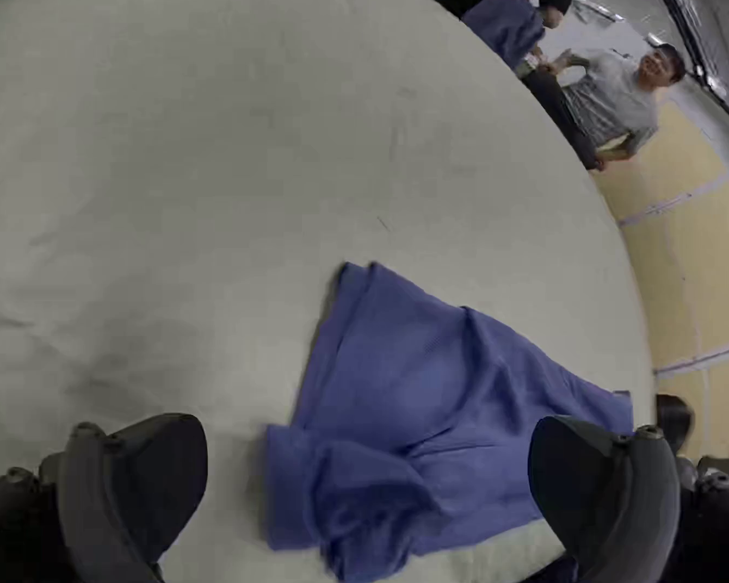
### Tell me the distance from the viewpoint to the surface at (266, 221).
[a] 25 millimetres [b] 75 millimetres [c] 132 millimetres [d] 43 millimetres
[c] 132 millimetres

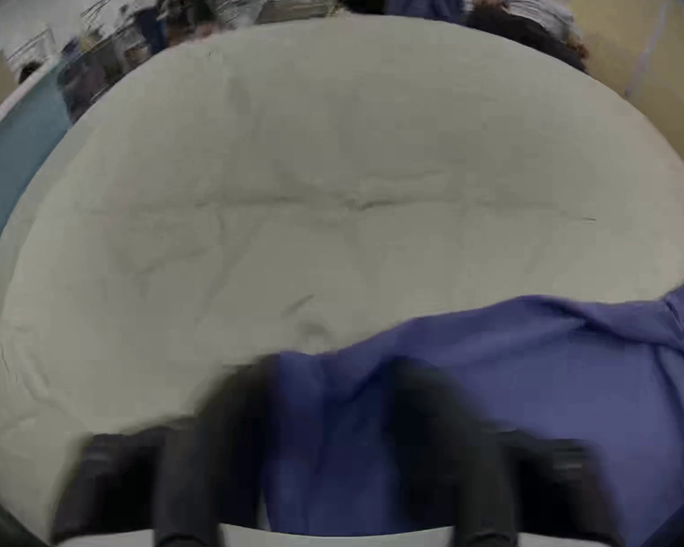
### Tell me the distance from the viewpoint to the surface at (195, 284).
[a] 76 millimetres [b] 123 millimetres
[b] 123 millimetres

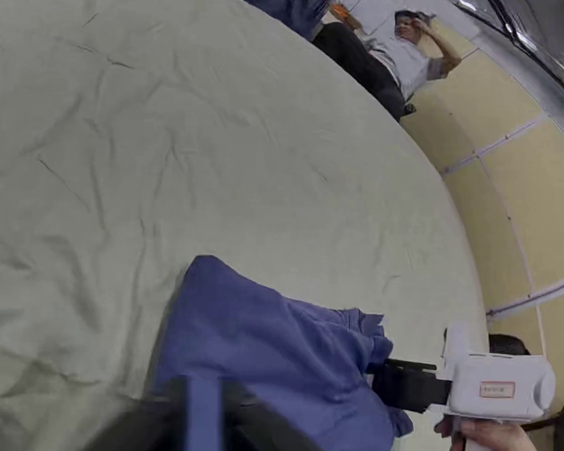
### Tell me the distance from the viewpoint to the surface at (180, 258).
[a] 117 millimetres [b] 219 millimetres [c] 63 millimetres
[b] 219 millimetres

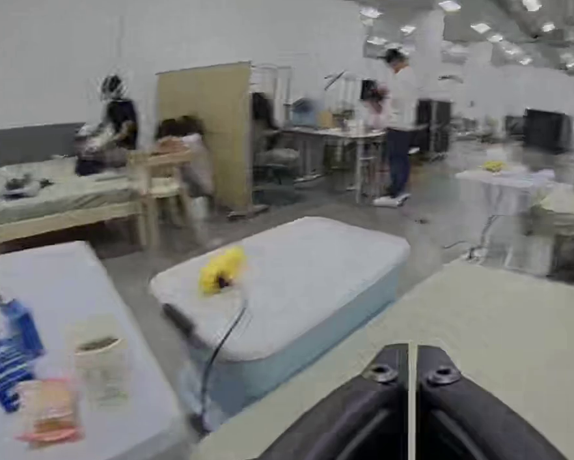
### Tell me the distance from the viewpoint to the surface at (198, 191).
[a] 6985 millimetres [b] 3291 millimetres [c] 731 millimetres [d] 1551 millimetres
[b] 3291 millimetres

